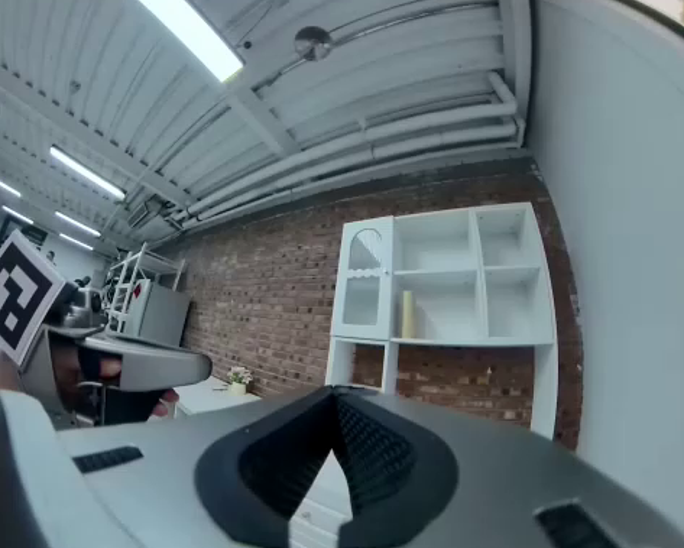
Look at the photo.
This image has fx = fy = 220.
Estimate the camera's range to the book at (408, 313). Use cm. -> 98.2 cm
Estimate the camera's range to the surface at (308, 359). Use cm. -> 143.2 cm
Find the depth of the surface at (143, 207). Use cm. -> 264.2 cm
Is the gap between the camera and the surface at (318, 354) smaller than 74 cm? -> no
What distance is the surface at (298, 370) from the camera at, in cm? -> 143.3 cm
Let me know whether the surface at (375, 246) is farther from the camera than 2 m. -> no
